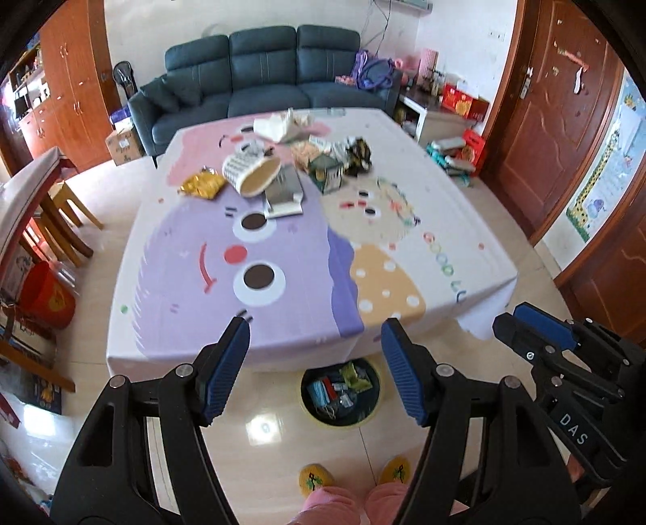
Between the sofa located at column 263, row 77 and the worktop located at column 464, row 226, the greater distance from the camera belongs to the sofa.
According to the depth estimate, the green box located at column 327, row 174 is 40.4 cm from the camera.
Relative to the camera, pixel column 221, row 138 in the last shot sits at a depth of 57.2 cm.
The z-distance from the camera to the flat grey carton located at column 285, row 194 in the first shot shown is 39.7 cm.
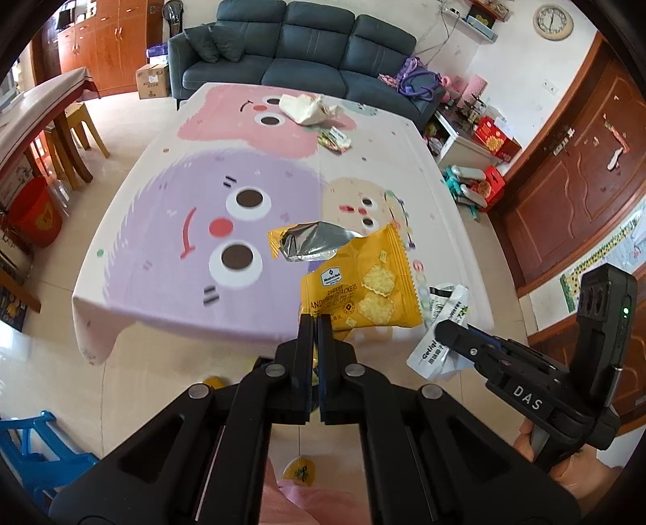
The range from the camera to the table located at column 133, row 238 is 28.0 cm.
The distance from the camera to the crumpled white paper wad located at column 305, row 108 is 48.1 cm.
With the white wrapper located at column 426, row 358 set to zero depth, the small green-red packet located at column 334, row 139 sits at 29.9 cm.
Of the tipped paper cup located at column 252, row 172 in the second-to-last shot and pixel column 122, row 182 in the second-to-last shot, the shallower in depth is the tipped paper cup located at column 252, row 172 in the second-to-last shot.
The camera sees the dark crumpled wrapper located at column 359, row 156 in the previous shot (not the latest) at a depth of 43.9 cm.
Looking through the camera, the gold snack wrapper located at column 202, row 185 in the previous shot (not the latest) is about 41.6 cm away.
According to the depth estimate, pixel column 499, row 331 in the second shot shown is 123.4 cm from the camera.
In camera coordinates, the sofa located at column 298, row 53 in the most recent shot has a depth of 164.2 cm.
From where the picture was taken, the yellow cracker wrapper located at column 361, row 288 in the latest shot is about 13.8 cm away.
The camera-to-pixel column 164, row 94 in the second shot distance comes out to 158.4 cm.
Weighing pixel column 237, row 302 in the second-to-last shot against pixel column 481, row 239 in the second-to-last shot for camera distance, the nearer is pixel column 237, row 302 in the second-to-last shot.
